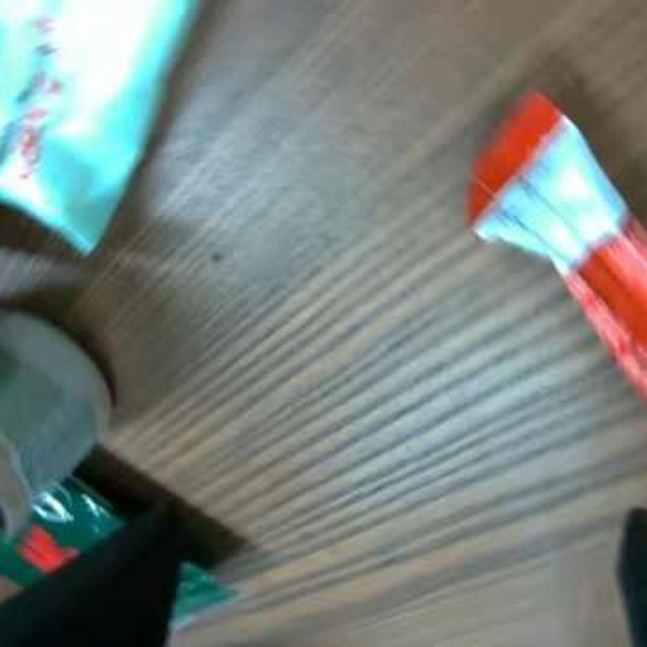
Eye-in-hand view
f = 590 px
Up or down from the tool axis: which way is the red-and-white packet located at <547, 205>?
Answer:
up
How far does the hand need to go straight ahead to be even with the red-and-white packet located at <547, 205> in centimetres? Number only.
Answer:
6.4
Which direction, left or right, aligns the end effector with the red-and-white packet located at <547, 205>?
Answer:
right
